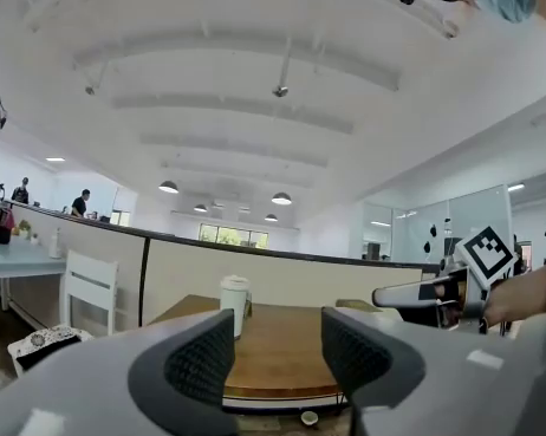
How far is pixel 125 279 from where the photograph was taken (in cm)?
82.4

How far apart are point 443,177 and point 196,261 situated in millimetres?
4552

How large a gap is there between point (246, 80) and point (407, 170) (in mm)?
2918

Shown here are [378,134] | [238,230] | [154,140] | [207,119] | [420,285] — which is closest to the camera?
[420,285]

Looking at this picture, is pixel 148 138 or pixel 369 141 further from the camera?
pixel 148 138

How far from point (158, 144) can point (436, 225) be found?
23.734 ft

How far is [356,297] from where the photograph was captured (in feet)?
3.178

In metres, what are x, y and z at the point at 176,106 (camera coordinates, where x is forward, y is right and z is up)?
(3.141, -2.009, 2.297)

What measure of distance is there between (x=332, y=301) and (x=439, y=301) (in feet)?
3.035

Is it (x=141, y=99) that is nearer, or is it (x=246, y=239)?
(x=141, y=99)

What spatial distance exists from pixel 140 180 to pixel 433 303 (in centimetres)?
640.5

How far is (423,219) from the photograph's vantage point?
3.481m

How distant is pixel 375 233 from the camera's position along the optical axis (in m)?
4.088

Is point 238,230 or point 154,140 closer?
point 154,140

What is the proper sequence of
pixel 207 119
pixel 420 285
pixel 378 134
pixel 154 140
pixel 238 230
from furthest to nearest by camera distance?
pixel 238 230 > pixel 154 140 > pixel 207 119 > pixel 378 134 > pixel 420 285

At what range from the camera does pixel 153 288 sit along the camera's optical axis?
33.08 inches

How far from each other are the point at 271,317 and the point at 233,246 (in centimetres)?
41.3

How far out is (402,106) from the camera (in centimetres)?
203.4

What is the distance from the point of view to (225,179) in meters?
5.897

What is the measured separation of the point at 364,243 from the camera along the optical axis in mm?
3889

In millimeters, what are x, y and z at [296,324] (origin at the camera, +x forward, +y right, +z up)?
(664, 91, -442)

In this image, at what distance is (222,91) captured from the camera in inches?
114.86

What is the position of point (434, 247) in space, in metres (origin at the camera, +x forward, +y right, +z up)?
(3.067, 3.593, -0.643)
